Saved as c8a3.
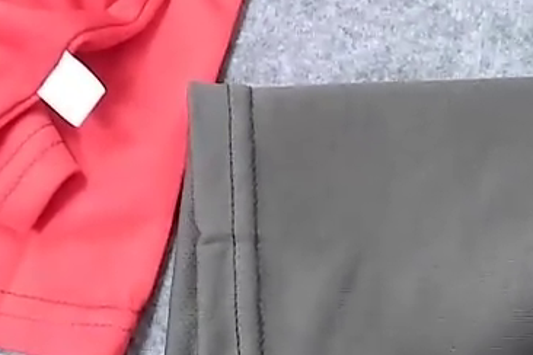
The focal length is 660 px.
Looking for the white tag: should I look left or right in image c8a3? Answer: left
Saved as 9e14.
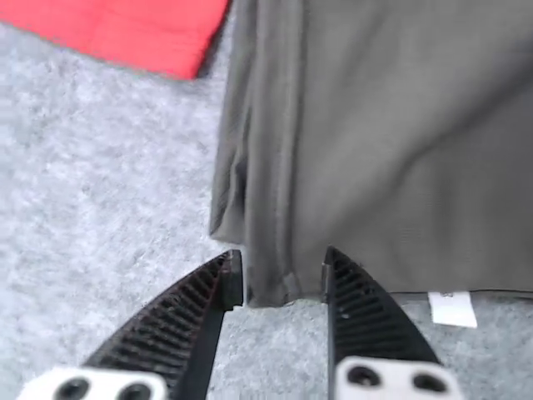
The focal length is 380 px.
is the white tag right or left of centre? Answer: right
